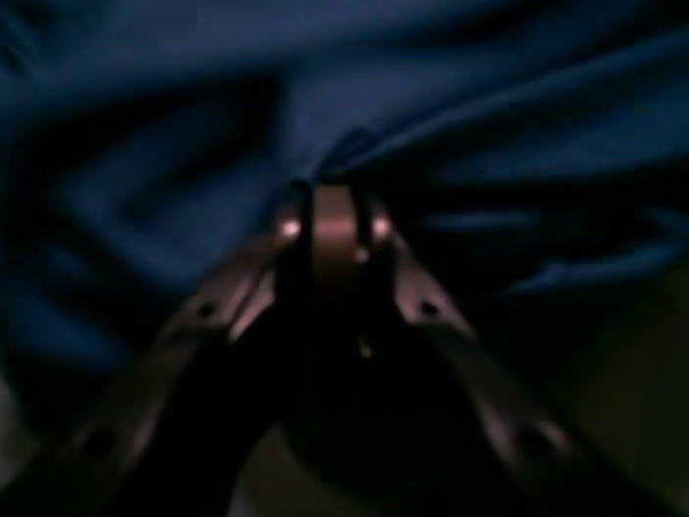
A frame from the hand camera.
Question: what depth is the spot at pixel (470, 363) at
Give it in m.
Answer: about 0.074 m

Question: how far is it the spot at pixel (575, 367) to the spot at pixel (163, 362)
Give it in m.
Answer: about 0.138 m

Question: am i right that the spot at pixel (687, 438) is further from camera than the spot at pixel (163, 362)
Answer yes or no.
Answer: yes

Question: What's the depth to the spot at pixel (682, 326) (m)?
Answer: about 0.173 m

